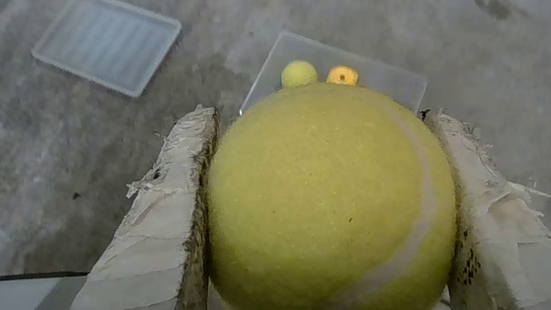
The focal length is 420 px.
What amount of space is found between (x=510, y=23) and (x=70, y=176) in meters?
0.866

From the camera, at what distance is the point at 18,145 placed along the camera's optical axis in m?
0.801

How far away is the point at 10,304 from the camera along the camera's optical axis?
17.53 inches

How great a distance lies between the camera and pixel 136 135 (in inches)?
30.60

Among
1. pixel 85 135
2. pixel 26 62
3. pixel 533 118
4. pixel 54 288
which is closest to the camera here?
pixel 54 288

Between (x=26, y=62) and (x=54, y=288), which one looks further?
(x=26, y=62)

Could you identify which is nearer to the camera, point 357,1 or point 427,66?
point 427,66

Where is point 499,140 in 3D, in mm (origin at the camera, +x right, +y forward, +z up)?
(381, 695, 25)

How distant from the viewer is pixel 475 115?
712mm

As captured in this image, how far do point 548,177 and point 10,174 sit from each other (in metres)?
0.944

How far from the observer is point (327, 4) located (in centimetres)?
83.0

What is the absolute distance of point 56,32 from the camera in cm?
88.4

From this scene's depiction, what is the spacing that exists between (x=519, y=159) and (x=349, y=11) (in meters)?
0.415

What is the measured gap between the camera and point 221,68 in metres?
0.806

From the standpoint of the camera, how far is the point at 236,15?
0.846 meters

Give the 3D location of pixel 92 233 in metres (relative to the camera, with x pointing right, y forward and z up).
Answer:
(-0.313, 0.723, -0.134)

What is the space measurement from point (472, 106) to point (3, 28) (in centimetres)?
97.2
